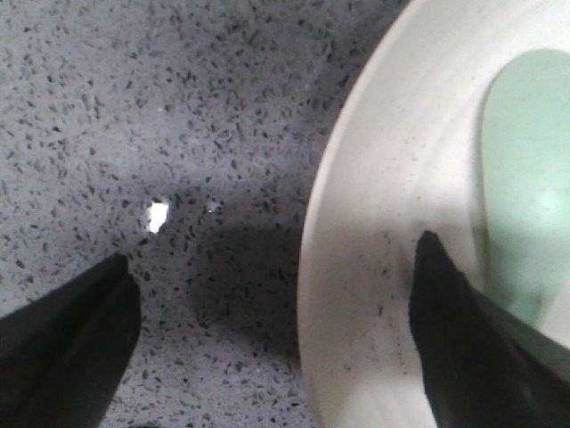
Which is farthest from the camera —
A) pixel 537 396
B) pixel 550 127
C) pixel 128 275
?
pixel 550 127

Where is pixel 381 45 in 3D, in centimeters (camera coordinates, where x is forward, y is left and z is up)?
(10.0, -2.2, 3.4)

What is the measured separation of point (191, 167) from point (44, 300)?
0.063 metres

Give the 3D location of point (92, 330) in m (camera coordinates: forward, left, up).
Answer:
(0.084, 0.037, -0.026)

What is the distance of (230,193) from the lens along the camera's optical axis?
134 mm

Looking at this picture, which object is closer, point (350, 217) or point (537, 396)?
point (537, 396)

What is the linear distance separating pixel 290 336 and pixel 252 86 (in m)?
0.079

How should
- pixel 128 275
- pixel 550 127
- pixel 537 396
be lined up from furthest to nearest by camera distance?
pixel 550 127
pixel 128 275
pixel 537 396

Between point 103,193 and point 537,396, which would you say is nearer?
point 537,396

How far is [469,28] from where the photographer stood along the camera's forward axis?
114 mm

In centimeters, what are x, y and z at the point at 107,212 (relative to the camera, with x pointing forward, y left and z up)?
(13.6, 5.5, -0.6)

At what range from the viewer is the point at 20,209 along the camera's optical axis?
13.7 cm

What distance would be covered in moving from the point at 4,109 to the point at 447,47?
0.130 meters

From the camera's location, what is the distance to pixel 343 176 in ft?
0.367

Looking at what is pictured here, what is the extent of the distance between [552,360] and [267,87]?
98 millimetres

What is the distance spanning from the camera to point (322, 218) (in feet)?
0.364

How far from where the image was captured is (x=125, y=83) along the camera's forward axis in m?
0.132

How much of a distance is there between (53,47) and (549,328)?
0.171 metres

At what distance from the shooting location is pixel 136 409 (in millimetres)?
142

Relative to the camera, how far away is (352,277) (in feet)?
0.404

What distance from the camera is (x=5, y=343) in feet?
0.215

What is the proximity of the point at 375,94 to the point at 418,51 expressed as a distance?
16 millimetres
